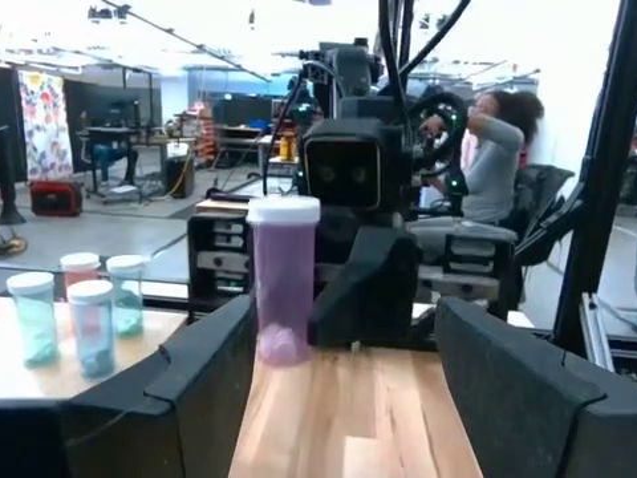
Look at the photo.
lateral offset of the white cap at (x=31, y=283) from the gripper fingers? In centimetres, please. Roughly is fine. Write numbers in words.
=> Left: twenty-one centimetres.
How far must you still advance to be level with the white cap at (x=31, y=283)? In centimetres, please. Roughly is fine. Write numbers in words.
=> Seventeen centimetres.
